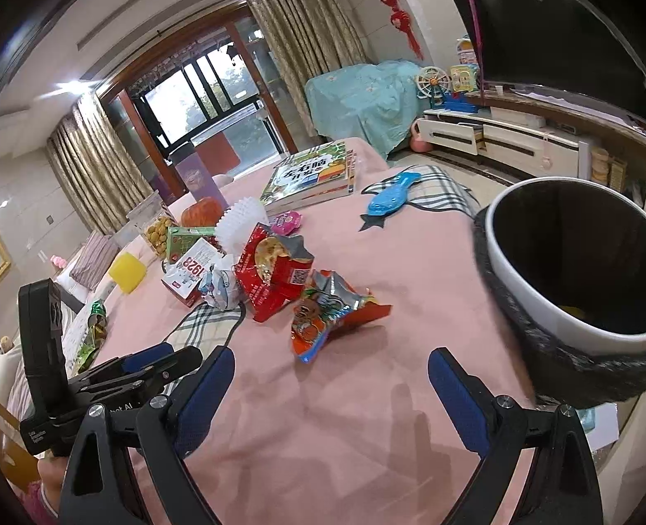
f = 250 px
1. Need depth of the point at (206,290) from the camera.
27.1 centimeters.
2. Straight-line distance, the point at (212,454) to the point at (231,198)?
59.5 centimeters.
3. Find the real distance, not the image one, between the point at (256,345) and the point at (296,441).
9.5 centimeters.
4. camera to the point at (296,441) distance pls
12.8 centimeters.
5. I need the actual distance from the point at (165,378) to the point at (506,98), not the on-screen one.
150.4 centimeters.
6. how much further is the point at (506,98) than the point at (231,198) from the cam
18.2 centimeters.
7. What's the difference between how far the point at (256,345) is and how far the point at (212,454) is from the camera?
7.1 centimeters.
